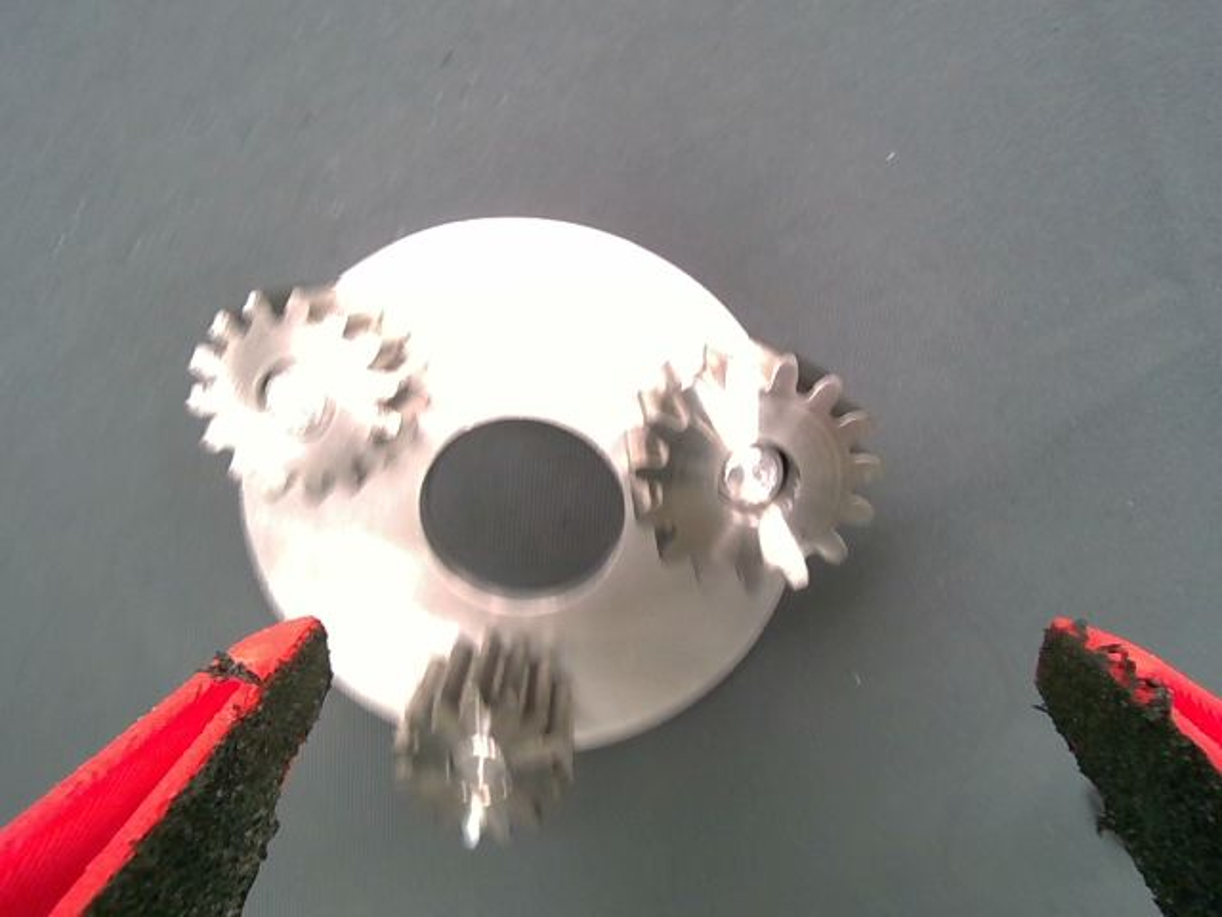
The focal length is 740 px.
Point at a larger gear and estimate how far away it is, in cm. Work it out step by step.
Location: (755, 480)
Endpoints: (636, 435), (854, 491)
Span in the image = √((854 − 636)² + (491 − 435)²) = 225 px
Physical span ≈ 4.5 cm
Depth = focal length × physical span ÷ span in the image = 740 × 4.5 ÷ 225 = 14.8 cm
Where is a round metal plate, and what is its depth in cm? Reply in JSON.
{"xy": [537, 308], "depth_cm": 16.9}
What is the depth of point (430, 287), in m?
0.167
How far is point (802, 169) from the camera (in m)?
0.169
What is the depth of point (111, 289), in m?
0.173
